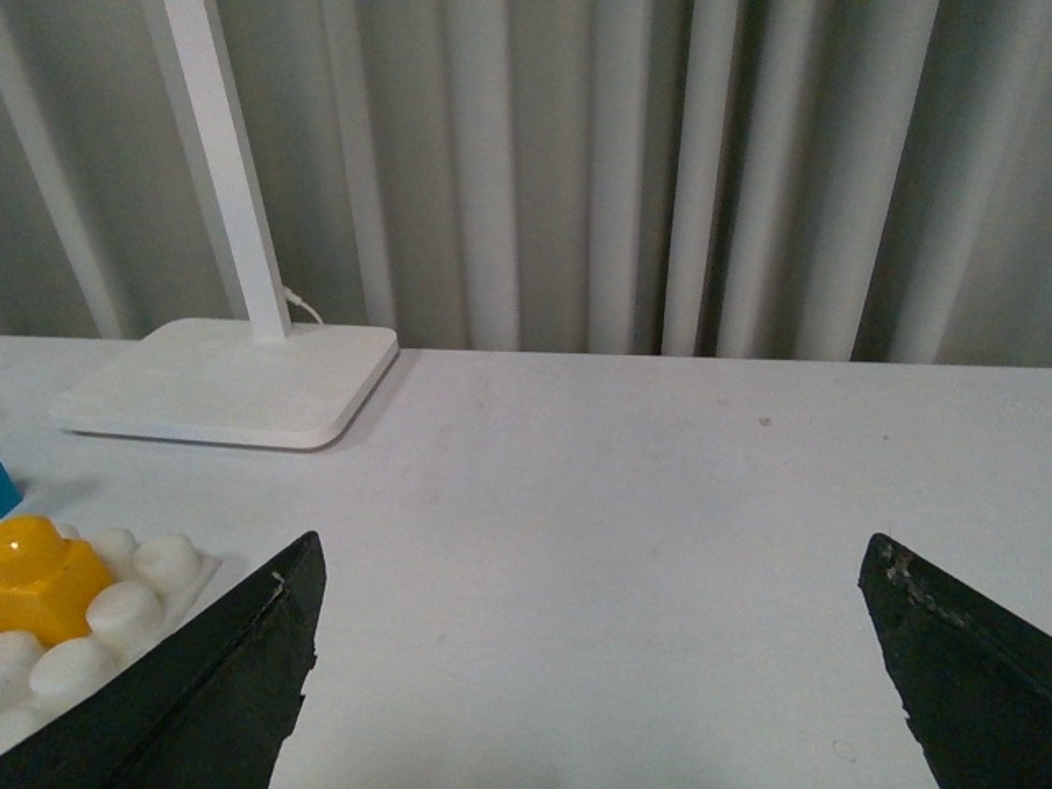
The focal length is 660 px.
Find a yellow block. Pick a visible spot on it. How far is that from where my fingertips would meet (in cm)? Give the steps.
Where the fingertips would meet: pixel (578, 549), depth ≈ 10.0 cm
Yellow block: pixel (38, 576), depth ≈ 25.8 cm
Forward = object depth - fingertip depth = 25.8 - 10.0 = 15.8 cm
Right of the fingertips ≈ -20.2 cm
Down from the fingertips ≈ 4.7 cm
Total distance = sqrt(forward^2 + right^2 + down^2) = sqrt(15.8^2 + (-20.2)^2 + 4.7^2) = 26.1 cm
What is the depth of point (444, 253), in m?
0.567
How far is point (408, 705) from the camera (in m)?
0.269
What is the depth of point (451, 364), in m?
0.530
